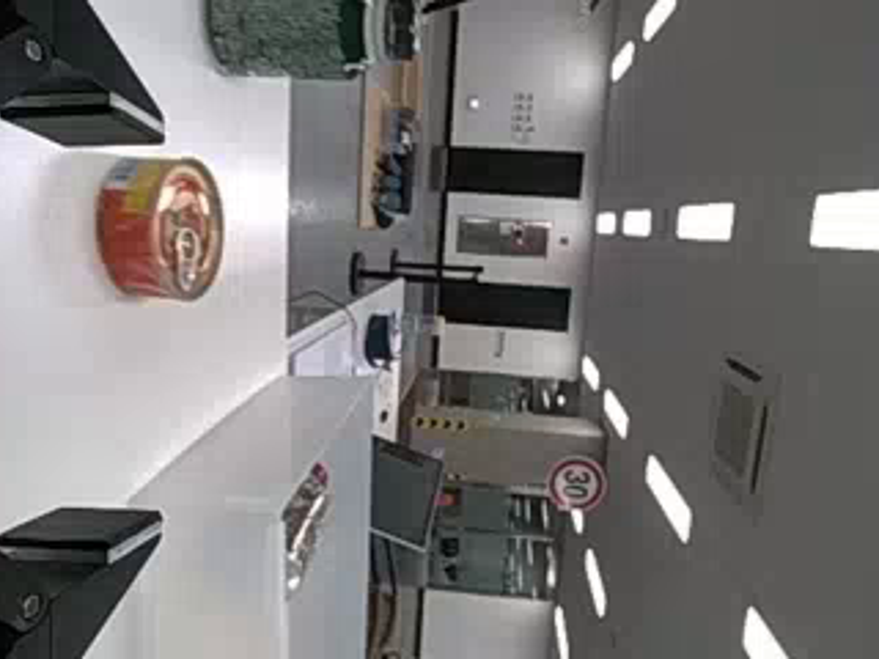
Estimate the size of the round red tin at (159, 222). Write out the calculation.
True size ≈ 6.8 cm
Endpoints: (159, 160), (159, 297)
Apparent size = 297 − 160 = 137 px
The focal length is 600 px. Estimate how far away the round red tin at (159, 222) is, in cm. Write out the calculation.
Depth = focal length × true size ÷ apparent size = 600 × 6.8 ÷ 137 = 29.8 cm
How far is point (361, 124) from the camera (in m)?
4.633
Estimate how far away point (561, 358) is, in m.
8.741
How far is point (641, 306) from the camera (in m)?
6.319
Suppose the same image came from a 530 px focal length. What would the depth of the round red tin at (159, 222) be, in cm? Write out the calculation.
Depth = focal length × true size ÷ apparent size = 530 × 6.8 ÷ 137 = 26.3 cm
